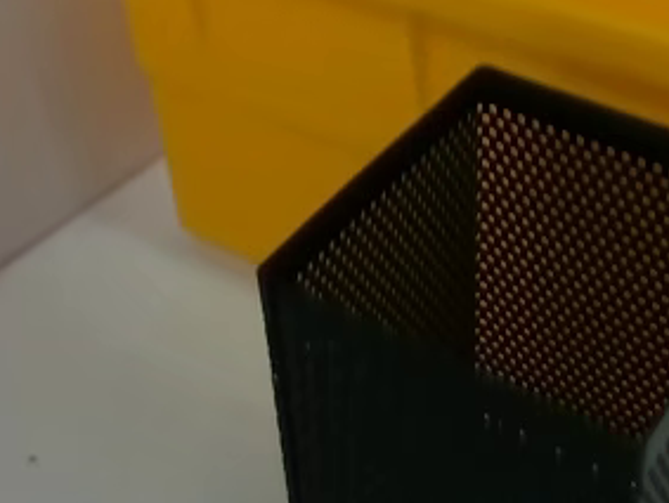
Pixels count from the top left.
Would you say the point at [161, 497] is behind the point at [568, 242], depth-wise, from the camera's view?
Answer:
yes
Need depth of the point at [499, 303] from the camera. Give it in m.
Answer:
0.326 m
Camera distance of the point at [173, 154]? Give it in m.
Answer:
0.403 m
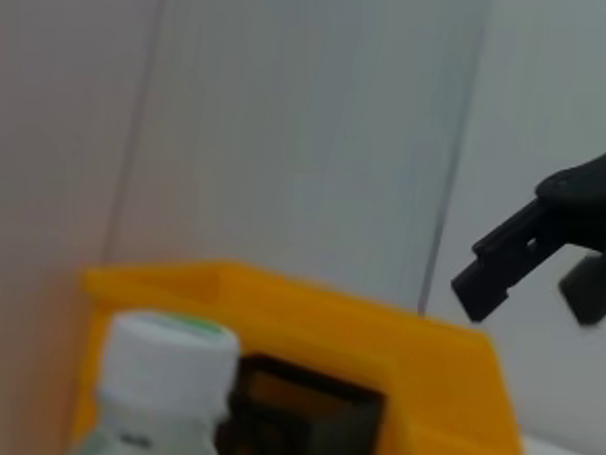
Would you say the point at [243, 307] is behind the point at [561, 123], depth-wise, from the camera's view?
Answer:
no
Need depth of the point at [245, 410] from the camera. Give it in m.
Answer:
0.537 m
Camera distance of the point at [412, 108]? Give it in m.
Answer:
0.997 m
